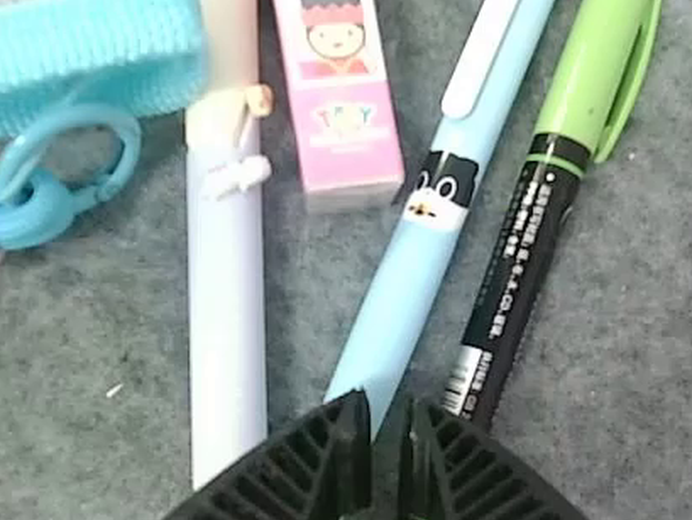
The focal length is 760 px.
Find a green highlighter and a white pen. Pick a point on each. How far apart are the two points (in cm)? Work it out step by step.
Green highlighter: at (599, 75), depth ≈ 13.6 cm
White pen: at (227, 168), depth ≈ 12.4 cm
Difference in the image plane ≈ 6.6 cm
Depth difference = 13.6 − 12.4 = 1.2 cm
Straight-line distance = √(difference in the image plane² + depth difference²) = √(6.6² + 1.2²) = 6.7 cm
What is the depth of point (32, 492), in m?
0.13
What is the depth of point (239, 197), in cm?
12.5
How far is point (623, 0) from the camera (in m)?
0.14
